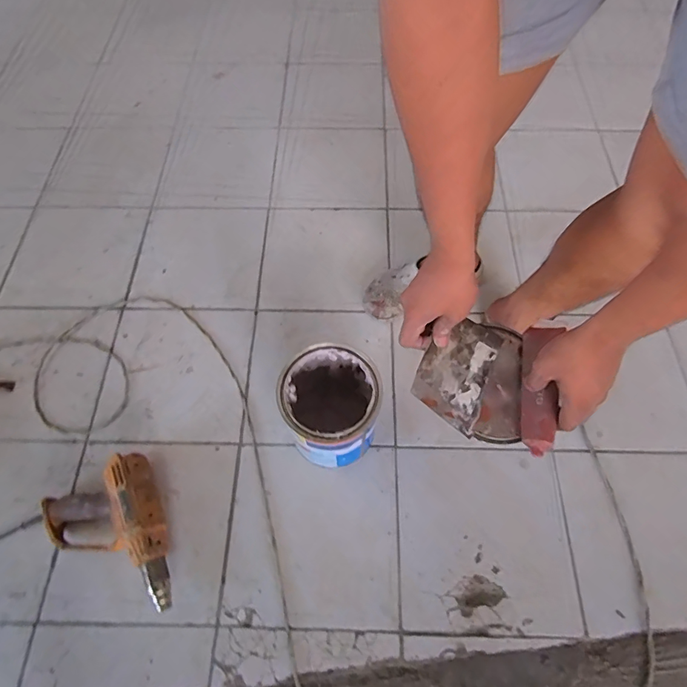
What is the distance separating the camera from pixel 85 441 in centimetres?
85.9

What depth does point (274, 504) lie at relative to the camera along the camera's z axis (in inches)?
31.54

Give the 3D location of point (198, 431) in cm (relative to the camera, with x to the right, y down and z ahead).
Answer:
(-28.8, 17.5, 85.4)

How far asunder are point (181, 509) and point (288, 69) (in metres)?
1.382

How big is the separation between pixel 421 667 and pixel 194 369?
0.688 meters

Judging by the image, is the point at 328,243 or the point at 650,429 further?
the point at 328,243

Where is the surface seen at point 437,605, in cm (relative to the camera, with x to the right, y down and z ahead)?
(16.1, 44.8, 73.6)

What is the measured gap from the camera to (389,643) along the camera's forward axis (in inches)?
28.08

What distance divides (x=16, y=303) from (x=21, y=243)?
18.1 cm

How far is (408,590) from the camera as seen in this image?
2.454ft

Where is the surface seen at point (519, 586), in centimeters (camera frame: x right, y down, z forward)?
(30.5, 42.2, 74.8)

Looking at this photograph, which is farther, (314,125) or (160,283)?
(314,125)

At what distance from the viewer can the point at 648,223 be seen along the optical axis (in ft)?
1.679

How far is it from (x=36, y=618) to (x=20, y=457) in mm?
295

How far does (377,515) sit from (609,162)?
1.081 m

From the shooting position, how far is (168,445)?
852mm

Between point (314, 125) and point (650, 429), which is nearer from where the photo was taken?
point (650, 429)

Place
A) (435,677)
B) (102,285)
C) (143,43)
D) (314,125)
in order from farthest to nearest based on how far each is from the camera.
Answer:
(143,43), (314,125), (102,285), (435,677)

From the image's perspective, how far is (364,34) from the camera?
4.807 feet

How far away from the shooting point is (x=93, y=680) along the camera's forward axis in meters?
0.701

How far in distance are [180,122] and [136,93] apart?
0.219 meters

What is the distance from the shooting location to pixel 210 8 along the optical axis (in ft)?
5.457

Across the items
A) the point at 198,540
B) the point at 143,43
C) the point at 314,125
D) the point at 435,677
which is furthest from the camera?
the point at 143,43
